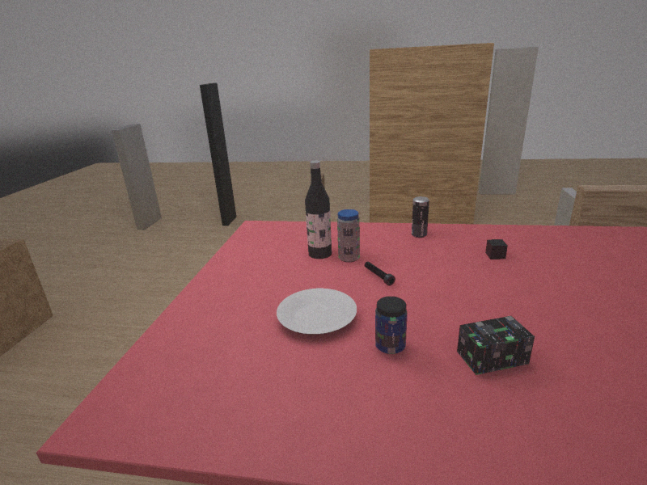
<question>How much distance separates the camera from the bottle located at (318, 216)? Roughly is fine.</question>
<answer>122 centimeters</answer>
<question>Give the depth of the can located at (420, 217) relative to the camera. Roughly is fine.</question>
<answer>135 centimeters</answer>
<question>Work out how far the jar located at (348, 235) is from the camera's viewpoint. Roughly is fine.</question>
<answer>120 centimeters</answer>
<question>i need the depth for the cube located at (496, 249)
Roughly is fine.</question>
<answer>121 centimeters</answer>
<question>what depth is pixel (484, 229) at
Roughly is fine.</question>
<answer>143 centimeters</answer>
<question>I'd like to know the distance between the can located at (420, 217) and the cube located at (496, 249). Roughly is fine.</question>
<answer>26 centimeters</answer>
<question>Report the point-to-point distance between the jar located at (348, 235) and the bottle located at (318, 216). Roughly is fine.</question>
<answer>11 centimeters</answer>
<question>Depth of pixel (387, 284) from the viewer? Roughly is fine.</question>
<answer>110 centimeters</answer>
